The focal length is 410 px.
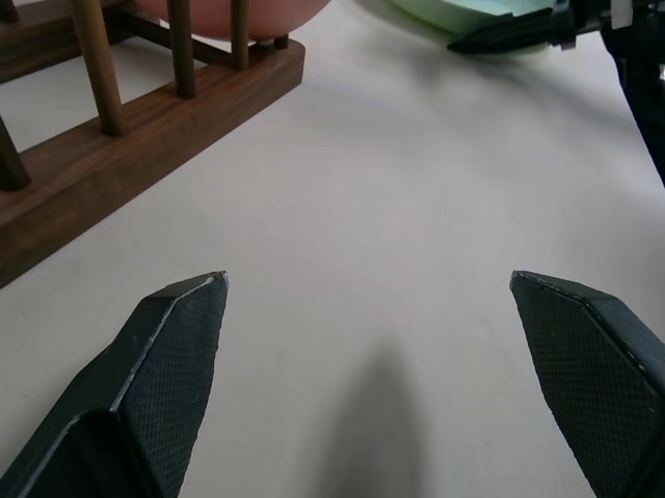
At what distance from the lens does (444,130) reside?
231mm

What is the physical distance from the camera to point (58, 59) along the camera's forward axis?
0.199 metres

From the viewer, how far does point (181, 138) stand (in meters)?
0.161

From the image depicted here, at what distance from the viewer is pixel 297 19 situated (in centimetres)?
19.4

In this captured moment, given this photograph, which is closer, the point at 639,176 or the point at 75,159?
the point at 75,159

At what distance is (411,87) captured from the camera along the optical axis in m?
0.260

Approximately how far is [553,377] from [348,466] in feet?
0.182

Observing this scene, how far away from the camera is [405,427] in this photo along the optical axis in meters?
0.116

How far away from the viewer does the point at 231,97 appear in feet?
0.587

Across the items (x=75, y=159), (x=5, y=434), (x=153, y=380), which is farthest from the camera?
(x=75, y=159)

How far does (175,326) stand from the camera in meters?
0.073

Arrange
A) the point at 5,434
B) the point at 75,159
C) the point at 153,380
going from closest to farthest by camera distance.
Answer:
the point at 153,380, the point at 5,434, the point at 75,159

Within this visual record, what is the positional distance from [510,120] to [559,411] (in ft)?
0.714

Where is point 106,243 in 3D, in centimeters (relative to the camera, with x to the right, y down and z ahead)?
(-7.8, -0.2, 14.0)

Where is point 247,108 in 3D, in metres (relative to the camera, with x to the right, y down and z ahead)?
(-0.042, -0.069, 0.197)

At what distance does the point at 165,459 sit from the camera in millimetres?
66

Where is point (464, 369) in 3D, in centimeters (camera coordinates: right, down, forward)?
(4.3, 3.9, 13.3)

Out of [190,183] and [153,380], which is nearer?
[153,380]

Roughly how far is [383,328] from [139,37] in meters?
0.221

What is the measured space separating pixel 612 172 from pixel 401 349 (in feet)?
0.629

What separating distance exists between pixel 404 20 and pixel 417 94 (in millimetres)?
134

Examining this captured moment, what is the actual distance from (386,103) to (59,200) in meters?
0.179

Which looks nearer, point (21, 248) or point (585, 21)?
point (21, 248)
